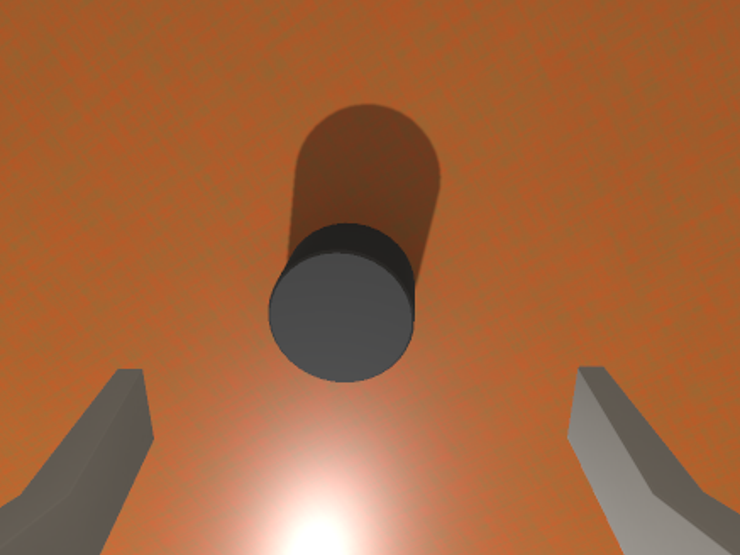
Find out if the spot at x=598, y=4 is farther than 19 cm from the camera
nope
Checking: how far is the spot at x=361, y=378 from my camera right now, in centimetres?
15.8
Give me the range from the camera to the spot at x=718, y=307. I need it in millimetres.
168
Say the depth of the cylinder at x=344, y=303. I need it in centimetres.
15.0
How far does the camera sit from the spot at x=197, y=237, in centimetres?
17.1
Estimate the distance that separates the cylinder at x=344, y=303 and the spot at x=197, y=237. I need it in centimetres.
5.0
